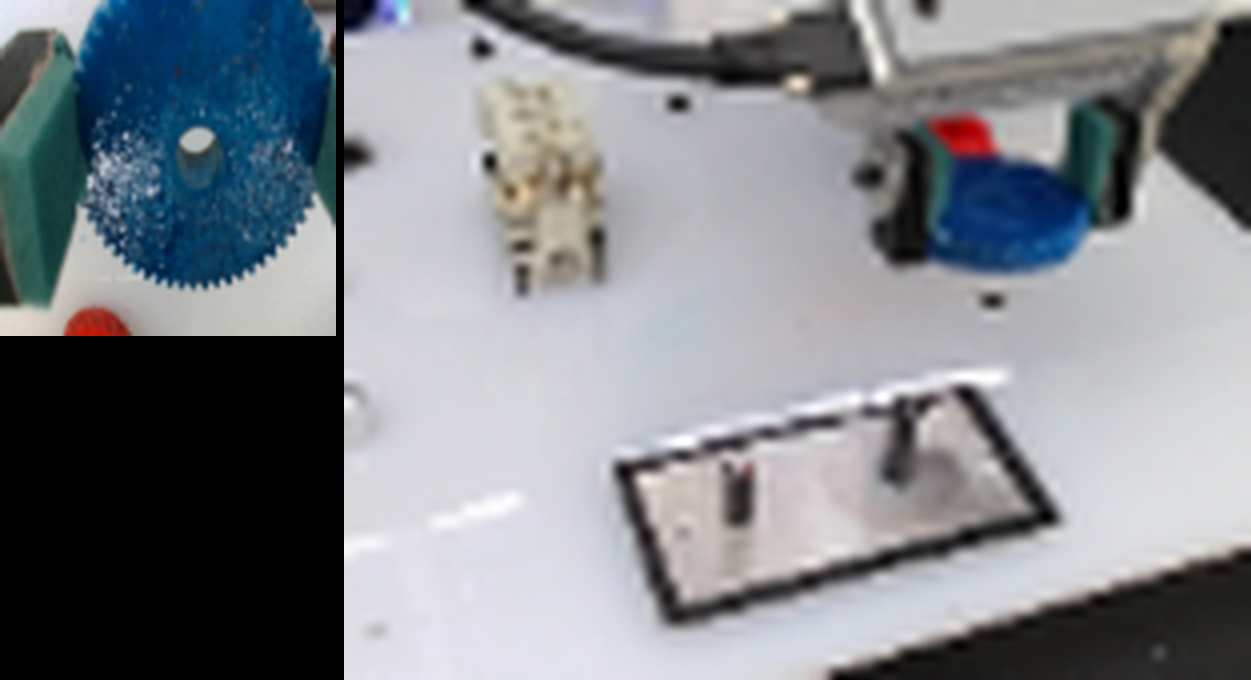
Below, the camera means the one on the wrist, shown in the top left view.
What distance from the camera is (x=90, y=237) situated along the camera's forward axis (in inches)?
12.50

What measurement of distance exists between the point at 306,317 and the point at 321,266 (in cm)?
8.7

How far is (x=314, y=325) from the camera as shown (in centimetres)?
38.7

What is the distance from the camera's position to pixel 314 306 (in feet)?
1.234

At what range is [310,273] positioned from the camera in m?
0.360

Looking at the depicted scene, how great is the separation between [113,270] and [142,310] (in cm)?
6.9

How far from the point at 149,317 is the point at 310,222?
23.0 cm

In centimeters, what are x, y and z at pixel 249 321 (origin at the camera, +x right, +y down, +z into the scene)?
(10.7, 20.5, 36.9)

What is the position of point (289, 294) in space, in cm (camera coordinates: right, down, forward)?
(15.8, 16.6, 36.4)

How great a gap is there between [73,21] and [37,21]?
0.040 m

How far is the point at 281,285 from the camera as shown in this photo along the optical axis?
1.178ft

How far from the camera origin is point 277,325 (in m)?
0.378

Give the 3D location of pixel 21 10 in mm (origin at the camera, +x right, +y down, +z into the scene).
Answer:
(-158, -169, 283)

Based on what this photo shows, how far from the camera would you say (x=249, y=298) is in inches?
14.05

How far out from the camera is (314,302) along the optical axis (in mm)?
374

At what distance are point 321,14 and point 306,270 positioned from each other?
0.985 ft

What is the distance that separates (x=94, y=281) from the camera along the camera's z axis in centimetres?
34.0

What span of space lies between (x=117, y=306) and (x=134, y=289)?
0.033m
